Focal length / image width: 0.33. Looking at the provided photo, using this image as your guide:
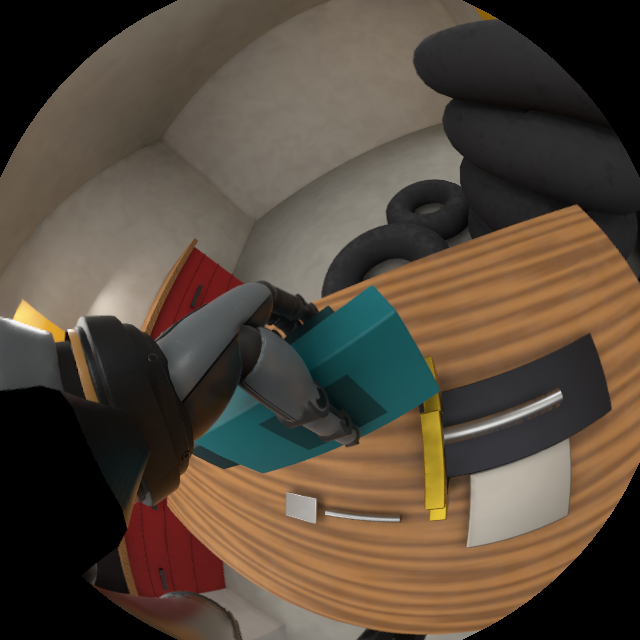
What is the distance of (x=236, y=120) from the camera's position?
253.5cm

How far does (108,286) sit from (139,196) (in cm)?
170.5

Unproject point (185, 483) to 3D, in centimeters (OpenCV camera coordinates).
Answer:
(-54.9, 66.7, 55.1)

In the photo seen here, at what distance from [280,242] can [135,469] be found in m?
3.281

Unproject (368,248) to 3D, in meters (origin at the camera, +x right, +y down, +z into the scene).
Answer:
(0.357, -0.527, 1.467)

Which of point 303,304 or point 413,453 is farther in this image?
point 413,453

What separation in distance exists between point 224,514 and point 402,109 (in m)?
5.255

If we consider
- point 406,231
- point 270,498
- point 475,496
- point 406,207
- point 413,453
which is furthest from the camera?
point 406,207

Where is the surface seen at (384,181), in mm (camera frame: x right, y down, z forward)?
(840, -1804, 2251)

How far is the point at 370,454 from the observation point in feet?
1.024

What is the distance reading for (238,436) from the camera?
0.465 feet

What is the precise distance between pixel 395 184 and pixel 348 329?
8.930 ft

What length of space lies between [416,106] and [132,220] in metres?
5.294

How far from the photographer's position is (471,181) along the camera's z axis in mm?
692

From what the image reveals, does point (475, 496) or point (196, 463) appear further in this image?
point (196, 463)

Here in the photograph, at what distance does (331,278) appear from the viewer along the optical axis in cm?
147.1

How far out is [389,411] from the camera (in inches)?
5.48

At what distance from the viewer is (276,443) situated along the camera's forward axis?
149 mm

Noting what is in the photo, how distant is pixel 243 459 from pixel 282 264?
2.622 metres

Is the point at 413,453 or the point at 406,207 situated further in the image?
the point at 406,207

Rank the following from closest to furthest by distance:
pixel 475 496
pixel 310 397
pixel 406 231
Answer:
pixel 310 397
pixel 475 496
pixel 406 231

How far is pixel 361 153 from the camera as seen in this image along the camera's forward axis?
3261 mm

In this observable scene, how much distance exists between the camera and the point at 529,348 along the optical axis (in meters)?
0.225
